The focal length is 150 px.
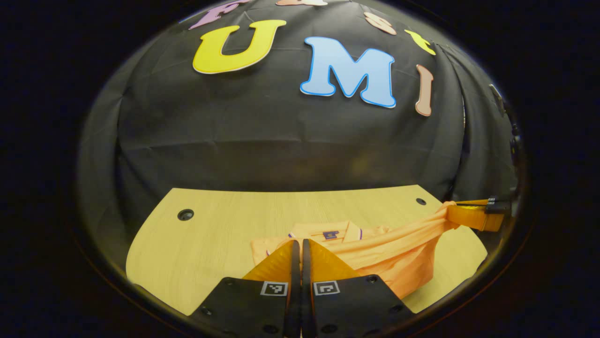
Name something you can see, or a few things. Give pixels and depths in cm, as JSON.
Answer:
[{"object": "black cloth", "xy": [281, 136], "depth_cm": 49.7}]

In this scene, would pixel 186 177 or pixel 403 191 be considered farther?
pixel 403 191

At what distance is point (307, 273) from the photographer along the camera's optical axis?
3.06 inches

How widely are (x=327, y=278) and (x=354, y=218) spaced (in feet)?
1.292

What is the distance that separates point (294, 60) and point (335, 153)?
426 mm

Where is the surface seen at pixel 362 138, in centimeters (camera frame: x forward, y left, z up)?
(52.6, -24.1, 14.5)

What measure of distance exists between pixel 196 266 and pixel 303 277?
31.3 cm

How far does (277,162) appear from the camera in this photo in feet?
1.748

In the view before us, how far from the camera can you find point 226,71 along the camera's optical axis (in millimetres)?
366

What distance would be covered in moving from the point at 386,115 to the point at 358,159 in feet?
0.783

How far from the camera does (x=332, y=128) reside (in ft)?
1.646

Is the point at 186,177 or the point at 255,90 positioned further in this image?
the point at 186,177

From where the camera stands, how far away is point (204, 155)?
0.475 metres

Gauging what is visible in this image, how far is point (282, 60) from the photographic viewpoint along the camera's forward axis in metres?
0.383

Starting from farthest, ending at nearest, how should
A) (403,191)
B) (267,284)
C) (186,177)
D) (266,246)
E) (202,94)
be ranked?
1. (403,191)
2. (186,177)
3. (202,94)
4. (266,246)
5. (267,284)

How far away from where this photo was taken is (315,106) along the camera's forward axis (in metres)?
0.466

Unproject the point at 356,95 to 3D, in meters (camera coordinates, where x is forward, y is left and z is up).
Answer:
(0.453, -0.207, 0.319)

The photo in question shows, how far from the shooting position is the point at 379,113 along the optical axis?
485mm
